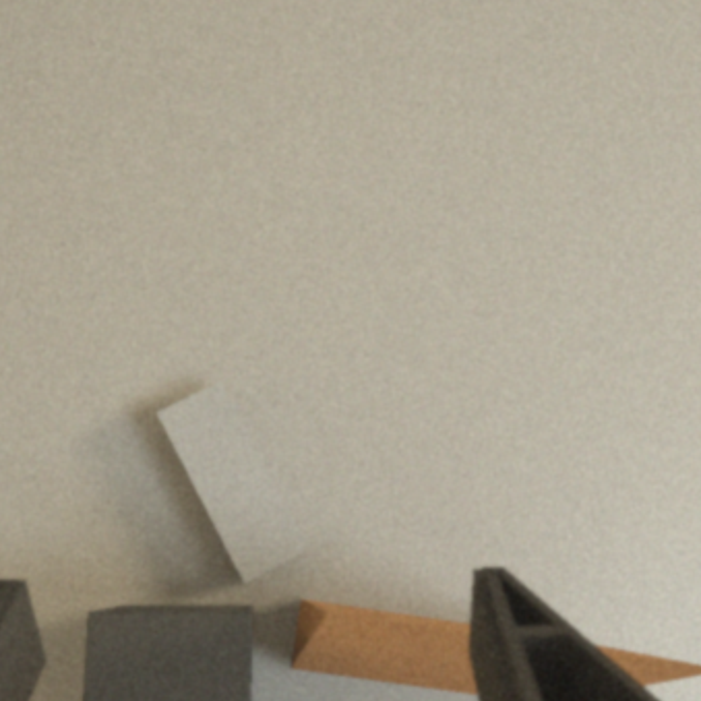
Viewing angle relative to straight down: 17 degrees
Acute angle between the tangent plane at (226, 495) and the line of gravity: 90 degrees
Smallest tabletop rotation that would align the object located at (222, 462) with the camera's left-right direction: 61 degrees
